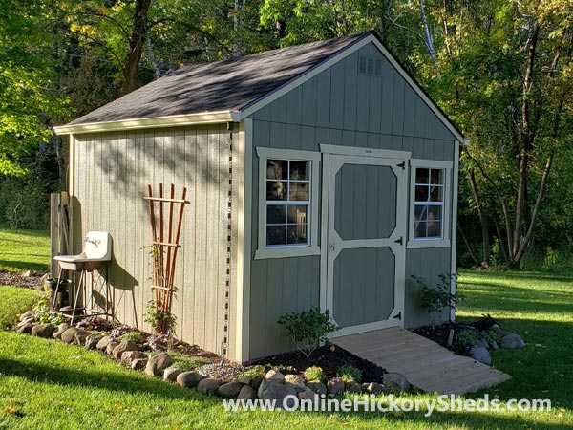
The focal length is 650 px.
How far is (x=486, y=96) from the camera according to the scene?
17.2 m

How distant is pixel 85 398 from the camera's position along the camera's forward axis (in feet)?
17.6

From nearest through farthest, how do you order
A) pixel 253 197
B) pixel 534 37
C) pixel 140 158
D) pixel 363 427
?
1. pixel 363 427
2. pixel 253 197
3. pixel 140 158
4. pixel 534 37

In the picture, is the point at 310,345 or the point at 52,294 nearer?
the point at 310,345

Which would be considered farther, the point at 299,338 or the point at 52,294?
the point at 52,294

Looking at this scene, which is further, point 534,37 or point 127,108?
point 534,37

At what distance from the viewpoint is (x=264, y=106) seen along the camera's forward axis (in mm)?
6668

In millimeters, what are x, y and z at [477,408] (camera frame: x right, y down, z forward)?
(1686, 1712, 5738)

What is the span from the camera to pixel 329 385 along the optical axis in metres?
5.97

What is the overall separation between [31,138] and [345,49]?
817cm

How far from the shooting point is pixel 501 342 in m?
8.23

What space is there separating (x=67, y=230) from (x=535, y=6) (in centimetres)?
1222

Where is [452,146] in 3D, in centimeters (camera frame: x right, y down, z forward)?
(233, -96, 913)

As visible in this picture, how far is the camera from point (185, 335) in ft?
23.9

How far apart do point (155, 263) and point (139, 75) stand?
1807cm

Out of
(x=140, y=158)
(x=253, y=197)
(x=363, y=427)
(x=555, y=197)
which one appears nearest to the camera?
(x=363, y=427)

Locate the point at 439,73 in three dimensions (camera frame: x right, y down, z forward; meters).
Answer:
(4.44, -4.11, 18.78)

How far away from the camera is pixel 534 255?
21203mm

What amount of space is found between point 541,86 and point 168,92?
12.4 m

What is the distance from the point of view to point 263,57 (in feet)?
28.9

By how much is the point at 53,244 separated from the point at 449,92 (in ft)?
39.1

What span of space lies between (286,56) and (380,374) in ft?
13.5

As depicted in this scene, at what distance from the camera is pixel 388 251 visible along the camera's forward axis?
8.18 meters
